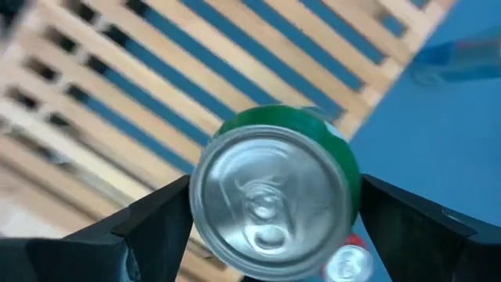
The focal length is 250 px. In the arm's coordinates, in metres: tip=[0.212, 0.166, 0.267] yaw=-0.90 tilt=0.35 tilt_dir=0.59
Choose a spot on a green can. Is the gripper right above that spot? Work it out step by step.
Green can: at (275, 181)
Going straight down, the gripper lands at: (276, 187)
Offset right in the picture ≈ -0.003 m
Offset up in the picture ≈ 0.006 m
Picture right, in the arm's axes = (cos(yaw), sin(yaw)) = (cos(-0.90), sin(-0.90)) = (0.622, -0.783)
Picture up, in the arm's axes = (-sin(yaw), cos(yaw)) = (0.783, 0.622)
Move = offset right · picture right + offset up · picture up = -0.003 · (0.622, -0.783) + 0.006 · (0.783, 0.622) = (0.003, 0.006) m
Goal = tip + move = (0.212, 0.166) + (0.003, 0.006) = (0.215, 0.172) m
Length of the move = √(0.003² + 0.006²) = 0.007 m
Lined up (within 0.02 m)? 0.007 < 0.02, so yes
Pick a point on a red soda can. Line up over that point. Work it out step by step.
Red soda can: at (348, 267)
Going straight down, the gripper lands at: (276, 187)
Offset right in the picture ≈ 0.102 m
Offset up in the picture ≈ -0.123 m
Picture right, in the arm's axes = (cos(yaw), sin(yaw)) = (cos(-0.90), sin(-0.90)) = (0.622, -0.783)
Picture up, in the arm's axes = (-sin(yaw), cos(yaw)) = (0.783, 0.622)
Move = offset right · picture right + offset up · picture up = 0.102 · (0.622, -0.783) + (-0.123) · (0.783, 0.622) = (-0.033, -0.156) m
Goal = tip + move = (0.212, 0.166) + (-0.033, -0.156) = (0.179, 0.010) m
Length of the move = √((-0.033)² + (-0.156)²) = 0.159 m
Lined up to begin with (within 0.02 m)? 0.159 ≥ 0.02, so no
